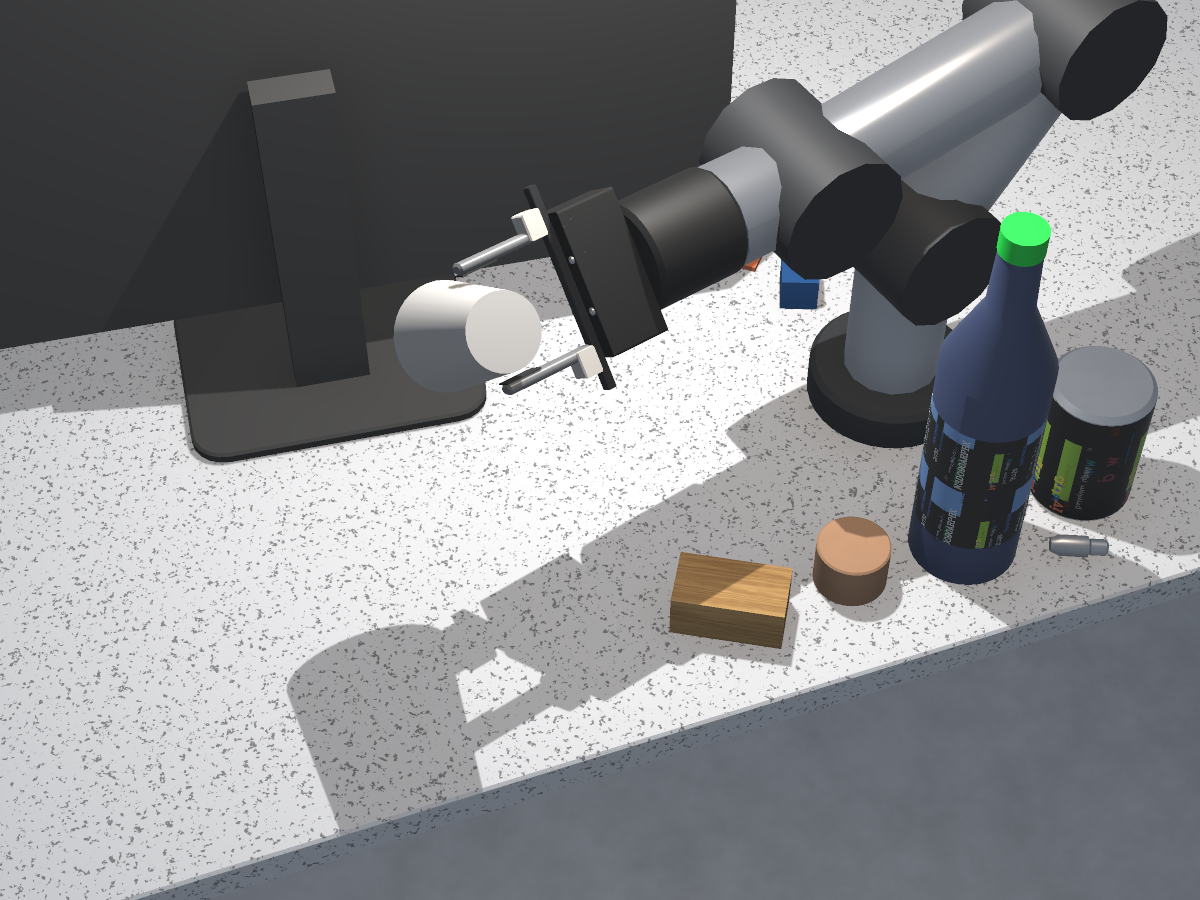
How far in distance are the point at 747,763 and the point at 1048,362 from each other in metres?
1.21

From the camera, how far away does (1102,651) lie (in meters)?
2.57

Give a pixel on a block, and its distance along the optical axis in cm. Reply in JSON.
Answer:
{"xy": [730, 600], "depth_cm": 142.2}

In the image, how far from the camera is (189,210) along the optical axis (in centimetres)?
146.8

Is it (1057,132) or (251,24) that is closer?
(251,24)

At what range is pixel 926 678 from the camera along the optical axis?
2.54 metres

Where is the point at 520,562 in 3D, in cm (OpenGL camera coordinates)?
(-5.6, -7.9, -148.9)

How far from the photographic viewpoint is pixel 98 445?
156.1 centimetres

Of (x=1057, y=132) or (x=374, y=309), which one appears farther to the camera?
(x=1057, y=132)

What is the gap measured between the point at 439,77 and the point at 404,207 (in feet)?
0.38

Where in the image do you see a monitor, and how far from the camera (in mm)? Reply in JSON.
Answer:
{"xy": [317, 177], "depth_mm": 1439}

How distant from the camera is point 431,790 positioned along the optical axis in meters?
1.37

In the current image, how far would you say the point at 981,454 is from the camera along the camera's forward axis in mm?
1372

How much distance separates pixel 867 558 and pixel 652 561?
0.498ft

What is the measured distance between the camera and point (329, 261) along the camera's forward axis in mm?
1498

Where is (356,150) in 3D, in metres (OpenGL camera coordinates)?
(-0.168, 0.206, -1.464)

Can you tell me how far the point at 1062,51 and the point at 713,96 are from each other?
0.26 meters

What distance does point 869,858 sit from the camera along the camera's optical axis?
93.90 inches

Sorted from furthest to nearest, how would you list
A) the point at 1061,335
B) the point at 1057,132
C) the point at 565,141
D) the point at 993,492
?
the point at 1057,132
the point at 1061,335
the point at 565,141
the point at 993,492
